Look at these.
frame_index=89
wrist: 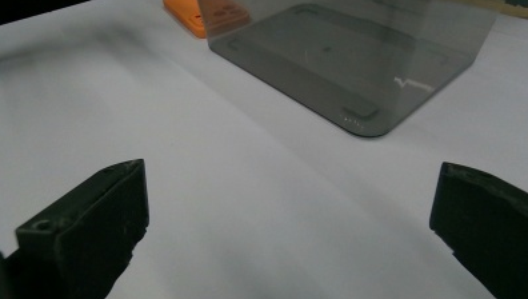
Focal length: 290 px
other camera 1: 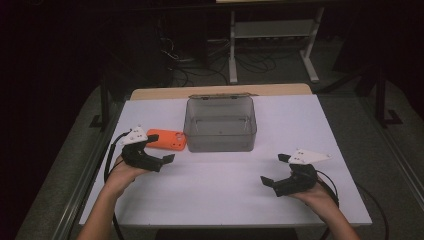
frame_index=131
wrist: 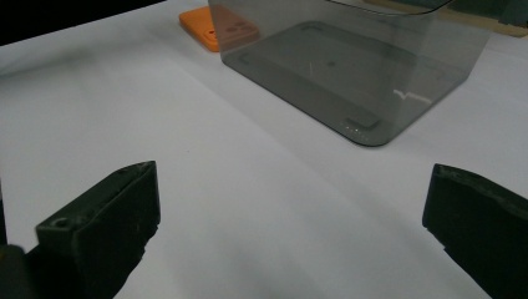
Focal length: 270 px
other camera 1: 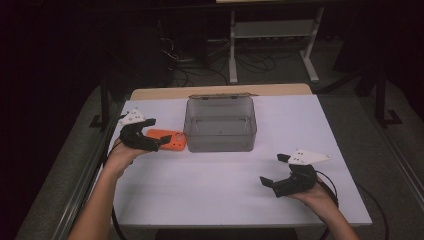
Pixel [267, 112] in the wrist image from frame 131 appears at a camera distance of 25.2 centimetres.
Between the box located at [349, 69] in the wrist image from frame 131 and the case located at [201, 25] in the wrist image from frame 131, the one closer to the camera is the box.
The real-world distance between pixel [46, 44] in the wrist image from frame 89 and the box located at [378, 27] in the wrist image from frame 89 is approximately 43.5 centimetres.
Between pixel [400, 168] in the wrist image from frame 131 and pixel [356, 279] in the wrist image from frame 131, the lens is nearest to pixel [356, 279] in the wrist image from frame 131.
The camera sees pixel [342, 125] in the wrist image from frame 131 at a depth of 21.3 centimetres.
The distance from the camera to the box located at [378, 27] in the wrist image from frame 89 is 15.5 centimetres.
